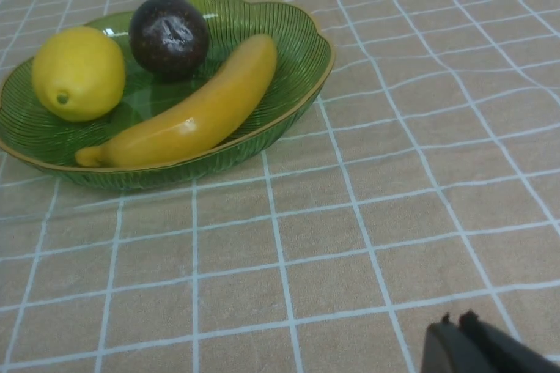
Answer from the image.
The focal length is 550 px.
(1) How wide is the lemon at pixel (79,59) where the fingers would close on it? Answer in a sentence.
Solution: It's about 0.065 m across.
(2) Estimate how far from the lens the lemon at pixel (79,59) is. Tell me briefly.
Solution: Estimated at 0.389 m.
